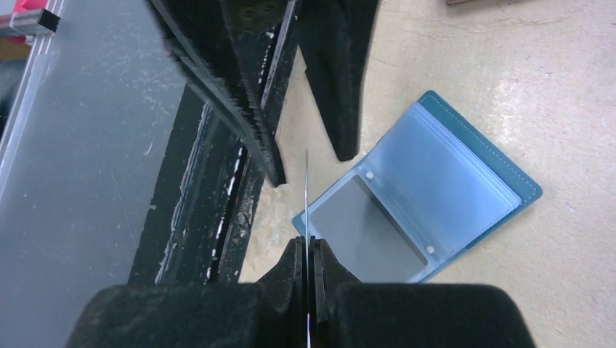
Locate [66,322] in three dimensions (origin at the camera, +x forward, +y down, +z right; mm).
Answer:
(399, 186, -317)

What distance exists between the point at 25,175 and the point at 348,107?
0.632 m

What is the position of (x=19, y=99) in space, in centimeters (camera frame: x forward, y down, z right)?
(59.2, -14.8, -55.8)

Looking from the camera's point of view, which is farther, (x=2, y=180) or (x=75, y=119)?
(x=2, y=180)

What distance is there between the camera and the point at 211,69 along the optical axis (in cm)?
10.5

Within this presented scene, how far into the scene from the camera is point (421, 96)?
0.235m

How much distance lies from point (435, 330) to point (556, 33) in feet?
0.893

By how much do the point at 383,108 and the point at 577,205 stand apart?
0.491 feet

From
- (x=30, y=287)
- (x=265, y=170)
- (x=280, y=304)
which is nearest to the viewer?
(x=280, y=304)

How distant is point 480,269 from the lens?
0.213m

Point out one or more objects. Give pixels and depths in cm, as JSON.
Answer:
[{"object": "thin credit card", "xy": [306, 192], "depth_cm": 28.4}, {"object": "grey card", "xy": [367, 229], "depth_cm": 24.2}, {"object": "tabletop", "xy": [509, 66], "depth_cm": 22.8}, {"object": "card holder", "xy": [465, 174], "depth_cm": 20.5}]

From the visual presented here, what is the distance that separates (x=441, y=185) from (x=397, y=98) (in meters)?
0.088

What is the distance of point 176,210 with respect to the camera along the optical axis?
347mm

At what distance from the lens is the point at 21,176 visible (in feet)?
1.739

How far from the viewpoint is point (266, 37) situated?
13.49 inches

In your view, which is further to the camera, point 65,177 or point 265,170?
point 65,177

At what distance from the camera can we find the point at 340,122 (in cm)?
14.6

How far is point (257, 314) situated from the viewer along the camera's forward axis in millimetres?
36
